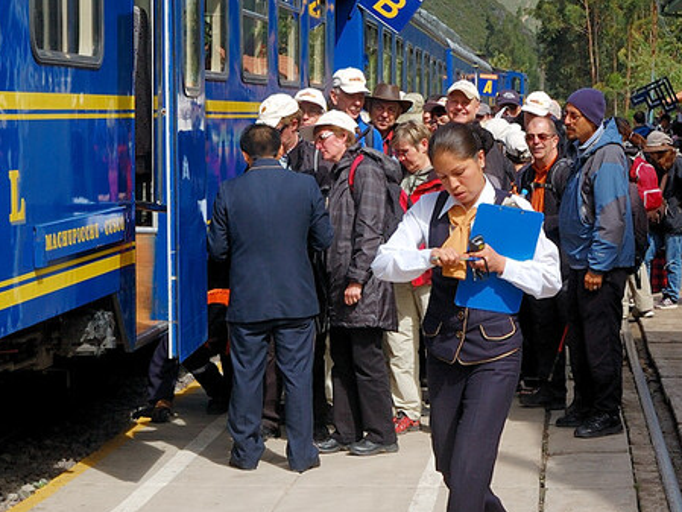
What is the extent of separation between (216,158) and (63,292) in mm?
2689

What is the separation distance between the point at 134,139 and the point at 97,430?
2170 millimetres

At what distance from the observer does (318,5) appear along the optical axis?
14.0 metres

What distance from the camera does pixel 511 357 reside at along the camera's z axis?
604 cm

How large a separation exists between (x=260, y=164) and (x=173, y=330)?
951mm

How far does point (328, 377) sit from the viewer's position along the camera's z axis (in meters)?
9.36

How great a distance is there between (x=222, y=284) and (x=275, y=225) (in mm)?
1441

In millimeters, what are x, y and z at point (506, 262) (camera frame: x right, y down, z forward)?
(595, 22, 5875)

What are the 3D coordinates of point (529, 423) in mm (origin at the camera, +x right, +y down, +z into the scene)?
(1119, 992, 9742)

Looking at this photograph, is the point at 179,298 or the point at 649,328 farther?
the point at 649,328

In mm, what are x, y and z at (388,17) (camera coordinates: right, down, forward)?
(441, -2236, 15290)

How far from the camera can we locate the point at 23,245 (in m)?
6.77

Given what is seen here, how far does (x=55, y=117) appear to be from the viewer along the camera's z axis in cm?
717

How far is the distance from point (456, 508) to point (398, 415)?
3396 mm

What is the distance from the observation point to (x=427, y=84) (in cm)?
2595

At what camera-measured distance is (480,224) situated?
233 inches

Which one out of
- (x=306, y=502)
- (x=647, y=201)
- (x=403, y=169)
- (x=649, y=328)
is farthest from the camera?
(x=649, y=328)

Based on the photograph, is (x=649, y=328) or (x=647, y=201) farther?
(x=649, y=328)

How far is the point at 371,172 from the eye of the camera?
28.9ft

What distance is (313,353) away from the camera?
866 centimetres

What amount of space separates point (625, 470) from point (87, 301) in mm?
2864

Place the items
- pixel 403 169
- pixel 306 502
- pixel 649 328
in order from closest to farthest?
pixel 306 502
pixel 403 169
pixel 649 328

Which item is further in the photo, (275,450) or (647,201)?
(647,201)
